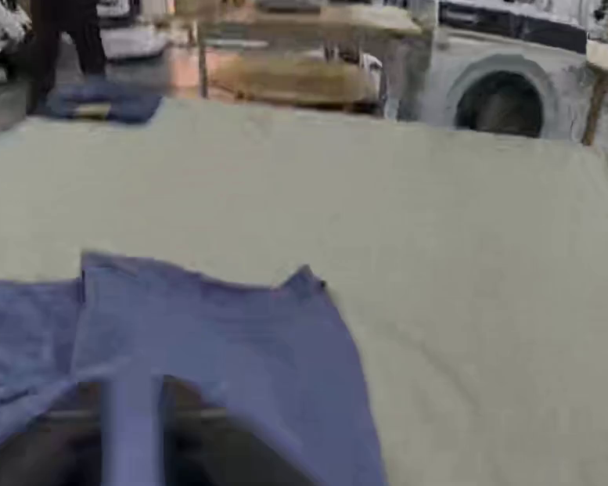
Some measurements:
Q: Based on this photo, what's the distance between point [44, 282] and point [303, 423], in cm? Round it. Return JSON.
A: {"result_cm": 33}
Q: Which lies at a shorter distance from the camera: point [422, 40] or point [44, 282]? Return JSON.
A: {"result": "point [44, 282]"}
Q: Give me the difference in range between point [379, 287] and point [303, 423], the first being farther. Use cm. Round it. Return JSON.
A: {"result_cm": 18}
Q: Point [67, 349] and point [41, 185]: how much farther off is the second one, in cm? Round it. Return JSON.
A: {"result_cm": 25}
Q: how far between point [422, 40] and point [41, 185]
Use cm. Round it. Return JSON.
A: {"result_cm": 130}
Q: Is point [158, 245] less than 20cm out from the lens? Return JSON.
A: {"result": false}
